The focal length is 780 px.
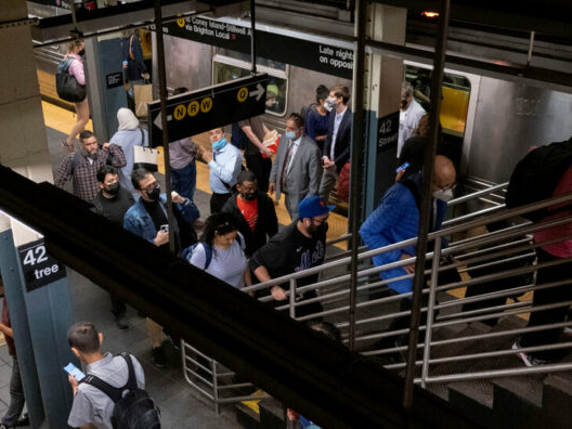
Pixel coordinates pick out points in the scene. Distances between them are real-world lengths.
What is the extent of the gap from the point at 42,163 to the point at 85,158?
2.84m

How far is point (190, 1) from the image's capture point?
23.0 feet

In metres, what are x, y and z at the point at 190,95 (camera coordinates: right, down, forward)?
(-0.81, -1.01, 6.63)

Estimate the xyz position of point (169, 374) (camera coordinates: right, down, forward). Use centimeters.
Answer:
(-117, 161, 785)

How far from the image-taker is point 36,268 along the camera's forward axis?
20.4 ft

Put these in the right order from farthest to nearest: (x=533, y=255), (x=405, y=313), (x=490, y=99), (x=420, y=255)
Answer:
(x=490, y=99), (x=533, y=255), (x=405, y=313), (x=420, y=255)

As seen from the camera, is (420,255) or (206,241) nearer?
(420,255)

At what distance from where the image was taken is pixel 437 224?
6.02 metres

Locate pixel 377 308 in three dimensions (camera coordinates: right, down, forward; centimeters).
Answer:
(100, 103, 861)

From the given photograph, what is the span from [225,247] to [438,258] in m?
2.21

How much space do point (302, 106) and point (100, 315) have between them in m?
4.11

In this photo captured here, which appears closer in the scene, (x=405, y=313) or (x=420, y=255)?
(x=420, y=255)

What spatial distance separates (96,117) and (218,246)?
7126 millimetres

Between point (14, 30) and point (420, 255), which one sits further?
point (14, 30)

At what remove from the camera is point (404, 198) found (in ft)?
18.9

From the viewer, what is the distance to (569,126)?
8.03m

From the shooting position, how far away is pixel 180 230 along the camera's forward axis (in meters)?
7.70

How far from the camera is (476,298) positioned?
5187 mm

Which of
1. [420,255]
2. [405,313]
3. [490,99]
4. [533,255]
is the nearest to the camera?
[420,255]

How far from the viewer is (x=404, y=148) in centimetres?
827

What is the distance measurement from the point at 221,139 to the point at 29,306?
3412 millimetres

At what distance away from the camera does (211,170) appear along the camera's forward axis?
9.16 m

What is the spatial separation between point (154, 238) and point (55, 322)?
126 centimetres
